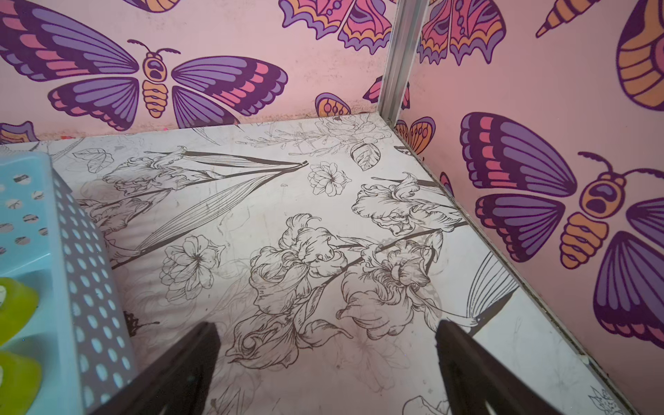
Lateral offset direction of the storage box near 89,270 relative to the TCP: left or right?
Left.
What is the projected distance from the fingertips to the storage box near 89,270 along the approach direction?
About 5.3 centimetres.
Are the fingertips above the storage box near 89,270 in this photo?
No.
